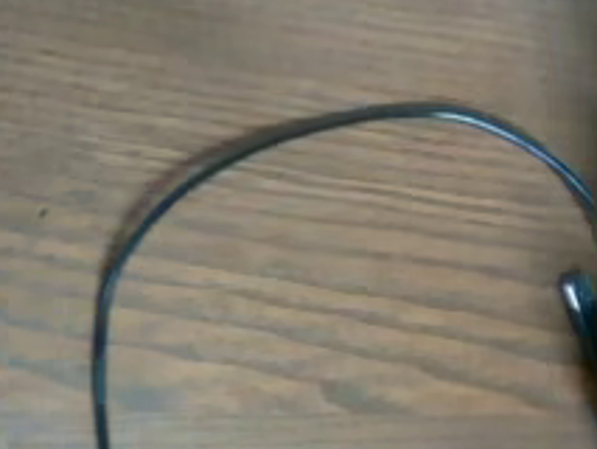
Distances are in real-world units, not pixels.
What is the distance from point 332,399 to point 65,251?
119 millimetres

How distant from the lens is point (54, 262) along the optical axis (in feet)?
1.06

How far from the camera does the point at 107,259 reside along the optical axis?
0.33 metres

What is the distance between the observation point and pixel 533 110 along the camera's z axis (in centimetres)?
41.9

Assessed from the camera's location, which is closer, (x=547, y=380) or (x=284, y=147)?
(x=284, y=147)

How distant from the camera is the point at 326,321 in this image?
36.5cm

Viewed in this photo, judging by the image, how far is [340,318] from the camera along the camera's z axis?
367 millimetres

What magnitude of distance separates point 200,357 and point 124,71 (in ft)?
0.37

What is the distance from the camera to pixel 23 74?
1.076 feet

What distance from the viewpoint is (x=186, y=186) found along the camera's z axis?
0.35 meters

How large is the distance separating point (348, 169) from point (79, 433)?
15.0 centimetres

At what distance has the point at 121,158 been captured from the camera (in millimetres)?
339

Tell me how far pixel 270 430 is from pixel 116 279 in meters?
0.08

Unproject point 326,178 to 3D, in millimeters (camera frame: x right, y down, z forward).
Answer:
(10, -19, 373)

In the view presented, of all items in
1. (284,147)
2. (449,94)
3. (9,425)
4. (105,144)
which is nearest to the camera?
(9,425)

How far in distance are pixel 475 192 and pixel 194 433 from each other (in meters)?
0.16

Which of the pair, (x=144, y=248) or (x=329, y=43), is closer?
(x=144, y=248)

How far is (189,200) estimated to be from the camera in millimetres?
348

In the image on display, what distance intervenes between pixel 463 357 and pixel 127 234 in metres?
0.15

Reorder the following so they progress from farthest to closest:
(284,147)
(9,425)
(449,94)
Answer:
1. (449,94)
2. (284,147)
3. (9,425)

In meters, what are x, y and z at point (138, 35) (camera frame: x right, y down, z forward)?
(-0.062, -0.073, 0.348)

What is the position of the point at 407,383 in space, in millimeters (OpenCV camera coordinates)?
(43, 64, 376)

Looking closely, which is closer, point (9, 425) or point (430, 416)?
point (9, 425)
